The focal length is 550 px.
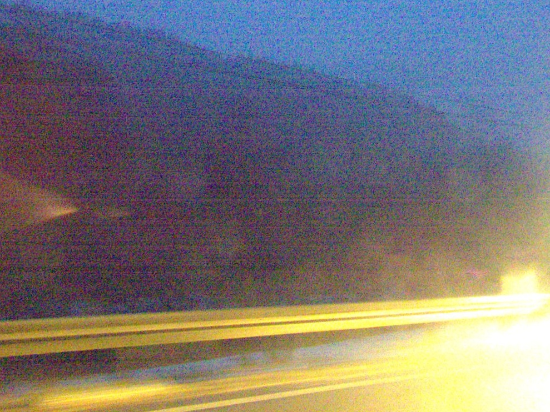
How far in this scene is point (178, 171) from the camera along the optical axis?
63.7 metres

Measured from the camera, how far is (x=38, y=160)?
21.9 metres

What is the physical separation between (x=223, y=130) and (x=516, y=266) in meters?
40.2

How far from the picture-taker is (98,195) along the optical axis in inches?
1344

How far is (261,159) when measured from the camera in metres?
38.9

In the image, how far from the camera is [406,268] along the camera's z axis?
5464 centimetres

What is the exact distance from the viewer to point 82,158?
105ft

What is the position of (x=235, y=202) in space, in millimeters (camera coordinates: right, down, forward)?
(-2736, -210, 38504)

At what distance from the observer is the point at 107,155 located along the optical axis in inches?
1344

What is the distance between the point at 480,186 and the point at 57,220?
1933 inches

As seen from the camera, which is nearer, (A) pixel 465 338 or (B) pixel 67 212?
(A) pixel 465 338

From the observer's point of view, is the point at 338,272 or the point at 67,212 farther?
the point at 338,272

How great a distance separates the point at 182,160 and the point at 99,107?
30507 millimetres

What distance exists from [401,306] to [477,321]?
1.47m

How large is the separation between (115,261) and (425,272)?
30412mm

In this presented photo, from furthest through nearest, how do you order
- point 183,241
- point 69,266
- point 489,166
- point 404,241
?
point 489,166 → point 404,241 → point 183,241 → point 69,266

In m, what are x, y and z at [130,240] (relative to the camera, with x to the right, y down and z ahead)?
(-10.25, 2.37, 39.38)

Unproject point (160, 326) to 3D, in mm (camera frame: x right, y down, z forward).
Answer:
(-1112, 1133, 5363)

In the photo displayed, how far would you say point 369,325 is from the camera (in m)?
6.59

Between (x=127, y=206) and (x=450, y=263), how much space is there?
34254 mm

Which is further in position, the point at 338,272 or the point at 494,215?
the point at 494,215

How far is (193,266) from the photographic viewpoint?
3607 centimetres

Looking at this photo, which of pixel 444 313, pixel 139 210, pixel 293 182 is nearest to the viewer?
pixel 444 313
